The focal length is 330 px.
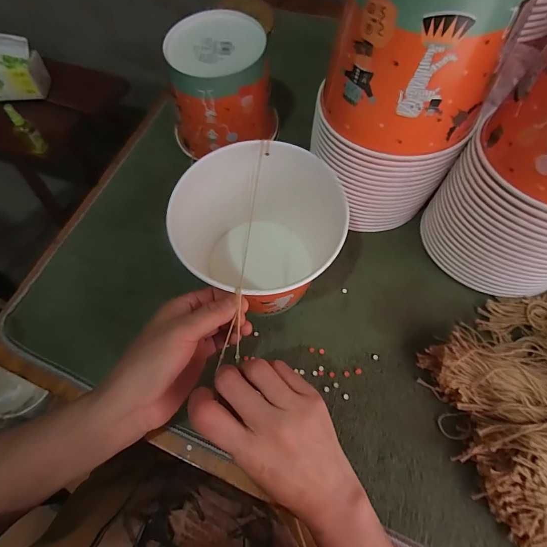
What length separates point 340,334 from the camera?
39.3 centimetres

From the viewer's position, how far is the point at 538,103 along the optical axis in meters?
0.26

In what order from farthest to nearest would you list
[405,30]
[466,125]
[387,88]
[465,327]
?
[465,327]
[466,125]
[387,88]
[405,30]

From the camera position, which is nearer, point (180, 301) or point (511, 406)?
point (180, 301)

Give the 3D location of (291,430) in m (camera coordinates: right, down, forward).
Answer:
(0.010, 0.104, 0.228)

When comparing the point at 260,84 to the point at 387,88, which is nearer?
the point at 387,88

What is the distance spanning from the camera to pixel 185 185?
31.0 cm

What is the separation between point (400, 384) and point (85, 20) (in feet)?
4.60

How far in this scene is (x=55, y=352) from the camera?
370mm

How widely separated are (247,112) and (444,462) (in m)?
0.45

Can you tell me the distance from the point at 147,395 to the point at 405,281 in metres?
0.32

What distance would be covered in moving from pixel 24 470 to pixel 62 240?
0.31 m

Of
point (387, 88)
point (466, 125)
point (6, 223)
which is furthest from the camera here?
point (6, 223)

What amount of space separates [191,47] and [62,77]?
0.69 meters

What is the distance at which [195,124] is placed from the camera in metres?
0.43

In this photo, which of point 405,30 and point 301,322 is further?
point 301,322

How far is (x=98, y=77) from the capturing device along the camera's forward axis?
0.83 metres

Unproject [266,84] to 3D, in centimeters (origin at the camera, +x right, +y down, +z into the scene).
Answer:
(-1.1, -25.5, 42.9)

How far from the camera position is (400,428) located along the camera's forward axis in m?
0.36

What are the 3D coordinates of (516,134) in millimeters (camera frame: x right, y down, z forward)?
(198, -116, 282)

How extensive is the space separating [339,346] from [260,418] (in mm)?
183

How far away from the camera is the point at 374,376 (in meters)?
0.38

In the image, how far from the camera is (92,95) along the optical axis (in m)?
0.83
